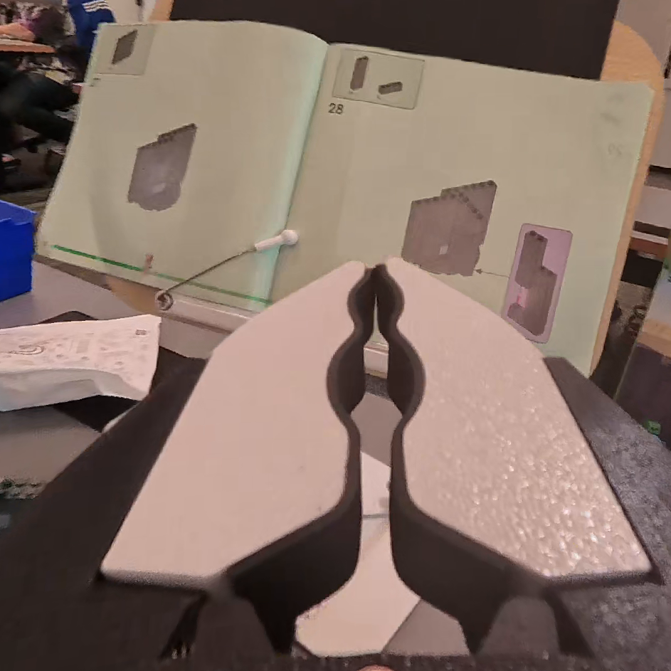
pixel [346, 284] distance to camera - 4.5 in.
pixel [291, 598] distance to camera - 2.9 in.
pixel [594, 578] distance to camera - 2.5 in.
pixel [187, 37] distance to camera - 14.7 in.
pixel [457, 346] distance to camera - 3.8 in.
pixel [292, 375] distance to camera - 3.7 in.
